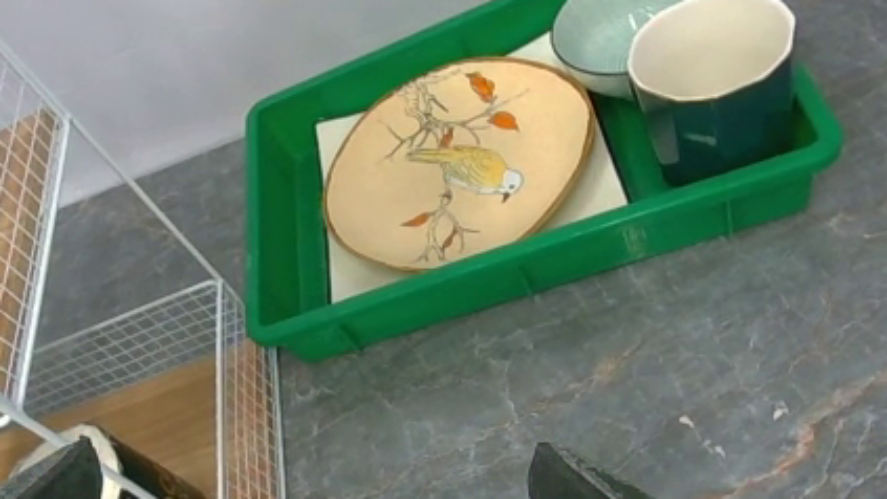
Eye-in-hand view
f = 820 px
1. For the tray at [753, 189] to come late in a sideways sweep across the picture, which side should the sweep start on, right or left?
Left
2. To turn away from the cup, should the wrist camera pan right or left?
Left
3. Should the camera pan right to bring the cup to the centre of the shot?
Yes
